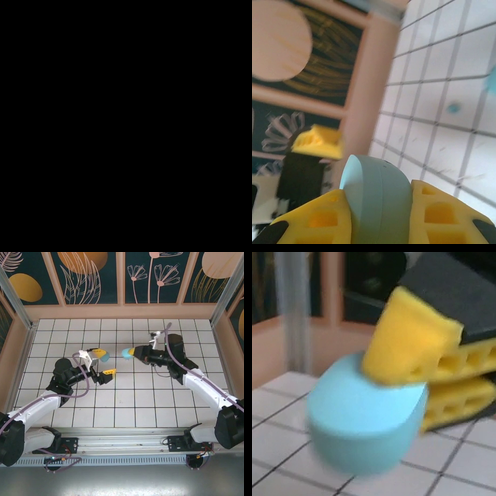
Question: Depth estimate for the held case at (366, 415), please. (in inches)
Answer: 5.8 in.

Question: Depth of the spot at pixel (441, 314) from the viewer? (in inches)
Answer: 6.5 in.

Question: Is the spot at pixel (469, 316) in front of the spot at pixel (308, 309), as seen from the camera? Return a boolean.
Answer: True

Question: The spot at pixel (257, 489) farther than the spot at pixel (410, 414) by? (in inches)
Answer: 14.5 in.

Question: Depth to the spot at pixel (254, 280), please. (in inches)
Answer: 31.0 in.

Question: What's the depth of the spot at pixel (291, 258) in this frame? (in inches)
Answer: 33.2 in.

